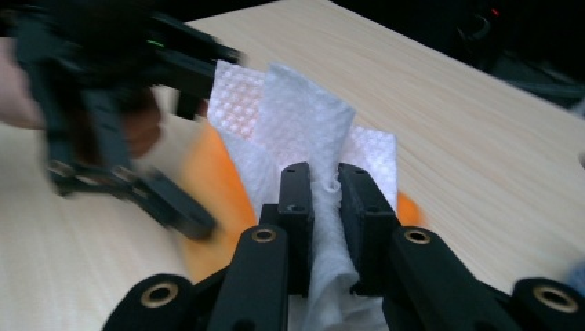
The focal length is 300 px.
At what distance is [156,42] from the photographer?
0.16m

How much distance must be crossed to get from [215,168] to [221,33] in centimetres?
28.6

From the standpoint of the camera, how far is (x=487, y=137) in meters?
0.33

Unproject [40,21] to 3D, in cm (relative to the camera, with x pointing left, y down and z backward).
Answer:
(11.3, -6.5, -13.4)

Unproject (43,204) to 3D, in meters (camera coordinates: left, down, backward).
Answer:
(0.203, 0.032, -0.243)

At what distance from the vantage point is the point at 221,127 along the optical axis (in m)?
0.14

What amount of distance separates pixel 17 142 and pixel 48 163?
0.793 ft

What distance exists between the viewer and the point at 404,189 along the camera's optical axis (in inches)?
10.83

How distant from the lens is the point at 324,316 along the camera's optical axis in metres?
0.07

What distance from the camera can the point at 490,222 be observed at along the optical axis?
25.5cm

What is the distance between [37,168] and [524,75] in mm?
2114

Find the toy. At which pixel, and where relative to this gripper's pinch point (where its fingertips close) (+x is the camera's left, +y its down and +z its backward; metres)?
(213, 186), offset (0.078, 0.012, -0.152)

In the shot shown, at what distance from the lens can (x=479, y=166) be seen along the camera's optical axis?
302 millimetres

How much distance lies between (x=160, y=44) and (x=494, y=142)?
0.34 meters

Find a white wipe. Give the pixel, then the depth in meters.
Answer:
(304, 138), 0.125 meters

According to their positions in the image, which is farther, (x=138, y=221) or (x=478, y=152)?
(x=478, y=152)

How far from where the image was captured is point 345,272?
0.07 m

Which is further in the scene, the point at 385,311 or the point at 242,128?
the point at 242,128

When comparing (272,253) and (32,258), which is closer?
(272,253)
